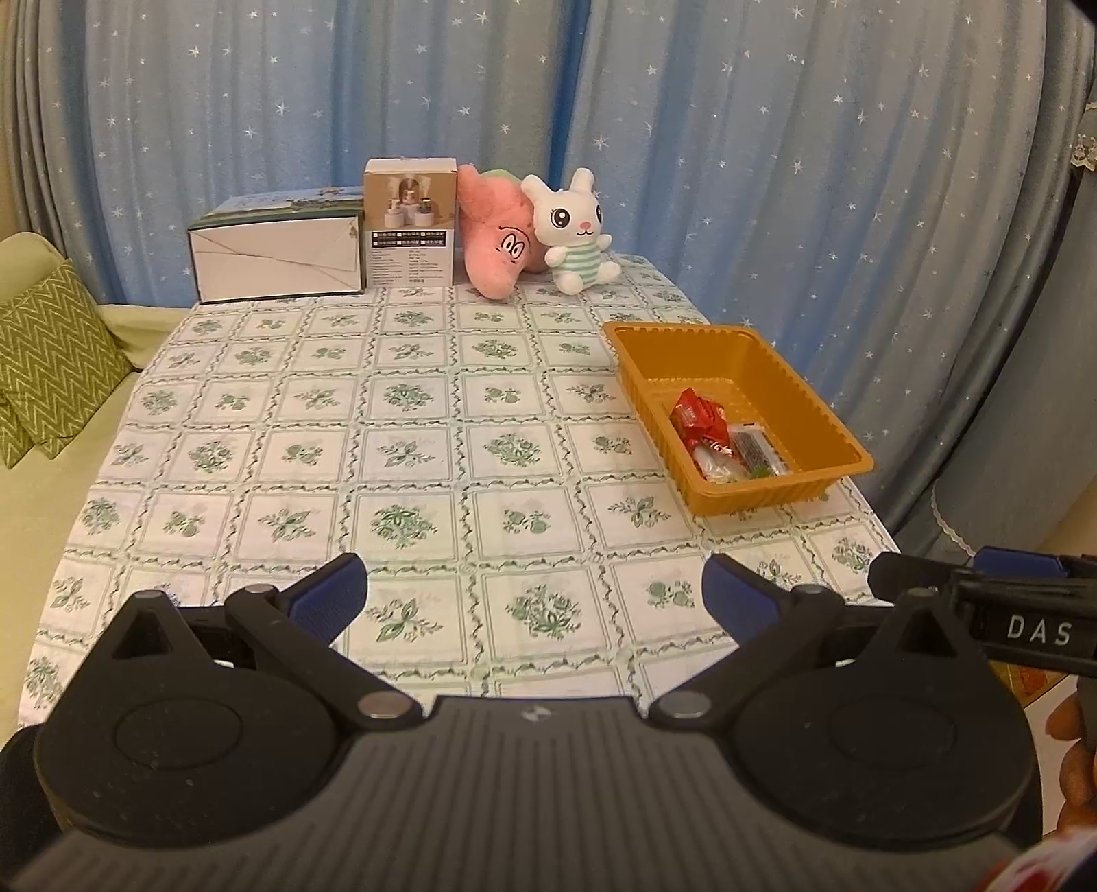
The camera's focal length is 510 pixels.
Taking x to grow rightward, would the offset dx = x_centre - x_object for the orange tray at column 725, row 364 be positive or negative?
Negative

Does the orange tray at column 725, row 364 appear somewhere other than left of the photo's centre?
Yes

